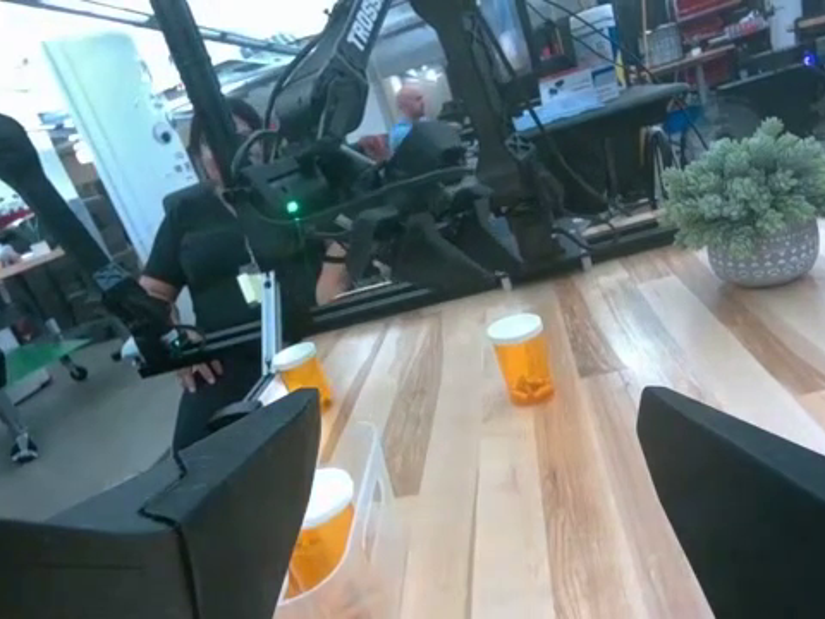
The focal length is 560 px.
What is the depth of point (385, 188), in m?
0.447
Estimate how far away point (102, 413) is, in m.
3.349
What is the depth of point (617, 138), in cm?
120.9
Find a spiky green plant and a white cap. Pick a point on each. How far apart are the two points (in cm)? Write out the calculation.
Spiky green plant: pixel (763, 183), depth ≈ 45.2 cm
White cap: pixel (519, 327), depth ≈ 45.3 cm
Difference across the image ≈ 23.2 cm
Depth difference = 45.3 - 45.2 = 0.1 cm
Distance = √(difference across the image² + depth difference²) = √(23.2² + 0.1²) = 23.2 cm
